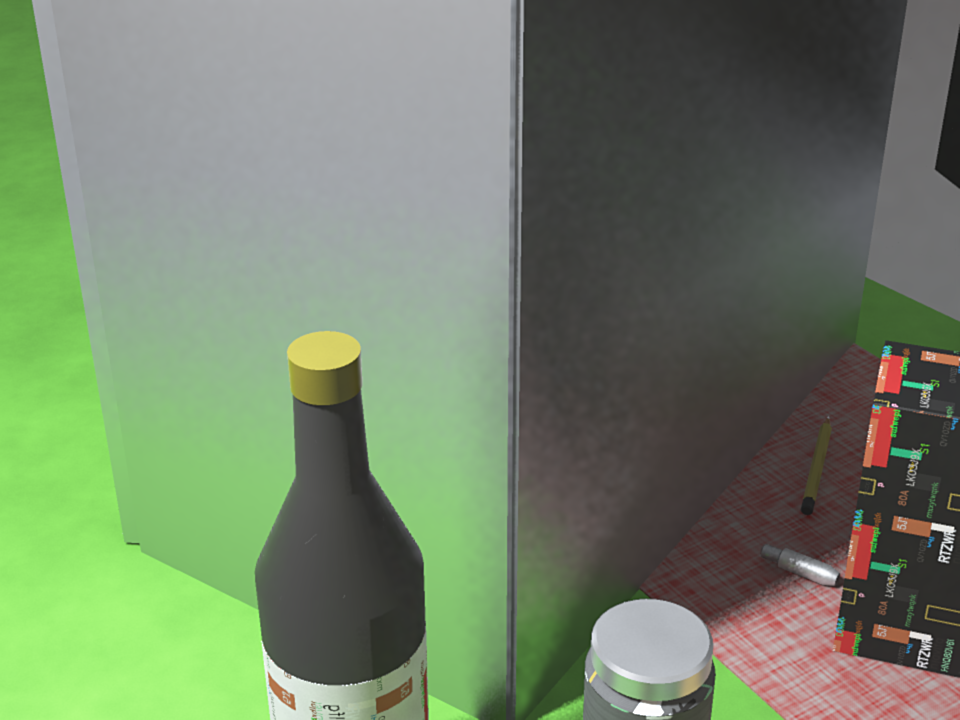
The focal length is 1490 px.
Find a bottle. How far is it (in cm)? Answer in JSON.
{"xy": [339, 562], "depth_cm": 63.4}
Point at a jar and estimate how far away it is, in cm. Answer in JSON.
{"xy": [649, 664], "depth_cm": 68.9}
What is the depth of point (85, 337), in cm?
119.6
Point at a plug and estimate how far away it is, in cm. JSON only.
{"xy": [801, 565], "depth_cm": 93.6}
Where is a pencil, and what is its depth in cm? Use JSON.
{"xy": [816, 468], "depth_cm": 102.7}
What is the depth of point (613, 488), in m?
0.85
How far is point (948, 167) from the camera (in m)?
1.14
